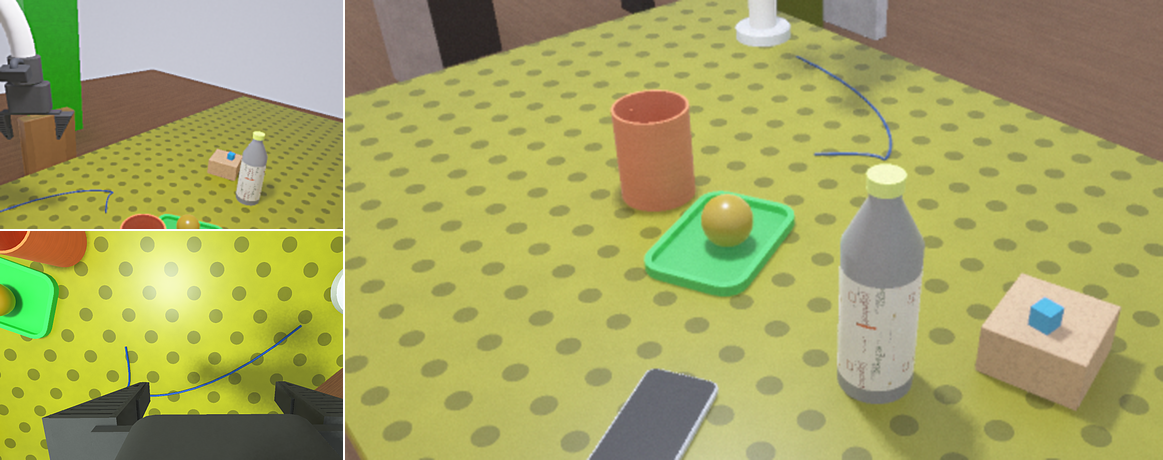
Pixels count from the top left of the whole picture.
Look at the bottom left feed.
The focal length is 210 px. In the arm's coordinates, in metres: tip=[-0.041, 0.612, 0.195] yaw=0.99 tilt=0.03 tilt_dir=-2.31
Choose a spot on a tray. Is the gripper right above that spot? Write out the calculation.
Tray: at (29, 298)
Where the gripper would land: (208, 338)
Gap right in the picture ≈ -0.318 m
Gap up in the picture ≈ 0.073 m
Picture right, in the arm's axes = (cos(yaw), sin(yaw)) = (cos(0.99), sin(0.99)) = (0.549, 0.836)
Picture up, in the arm's axes = (-sin(yaw), cos(yaw)) = (-0.836, 0.549)
Move = gap right * picture right + gap up * picture up = -0.318 * (0.549, 0.836) + 0.073 * (-0.836, 0.549) = (-0.236, -0.226) m
Target = tip + move = (-0.041, 0.612) + (-0.236, -0.226) = (-0.277, 0.386) m
Length of the move = sqrt((-0.236)^2 + (-0.226)^2) = 0.327 m
Lined up (within 0.02 m)? 0.327 >= 0.02, so no
